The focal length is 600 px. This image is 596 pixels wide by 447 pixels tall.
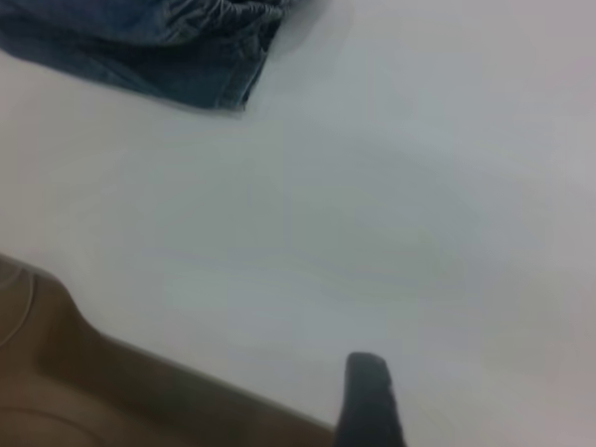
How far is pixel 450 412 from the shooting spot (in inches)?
15.09

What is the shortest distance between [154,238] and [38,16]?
20.6 centimetres

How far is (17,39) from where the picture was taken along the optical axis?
50.6cm

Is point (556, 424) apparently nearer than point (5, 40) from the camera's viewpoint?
Yes

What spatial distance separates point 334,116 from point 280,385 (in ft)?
0.696

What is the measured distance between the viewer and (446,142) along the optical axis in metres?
0.468

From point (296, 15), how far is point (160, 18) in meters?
0.131

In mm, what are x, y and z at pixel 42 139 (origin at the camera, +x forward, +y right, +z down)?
(477, -202, -66)

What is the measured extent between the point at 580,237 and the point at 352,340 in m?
0.181

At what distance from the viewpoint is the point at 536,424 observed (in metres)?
0.382

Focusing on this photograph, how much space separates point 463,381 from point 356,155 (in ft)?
0.591

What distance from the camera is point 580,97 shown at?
0.489 metres

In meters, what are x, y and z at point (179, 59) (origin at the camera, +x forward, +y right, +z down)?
(0.477, -0.093, -0.129)

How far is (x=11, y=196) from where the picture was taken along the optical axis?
45.8 centimetres

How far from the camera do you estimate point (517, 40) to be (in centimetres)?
51.3

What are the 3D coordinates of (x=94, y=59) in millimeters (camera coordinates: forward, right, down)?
(488, -163, -132)

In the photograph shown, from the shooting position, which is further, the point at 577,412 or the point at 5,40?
the point at 5,40

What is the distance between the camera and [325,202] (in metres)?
0.445

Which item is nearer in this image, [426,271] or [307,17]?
[426,271]

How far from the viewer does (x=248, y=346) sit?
1.317 feet

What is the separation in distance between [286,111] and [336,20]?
0.102 metres
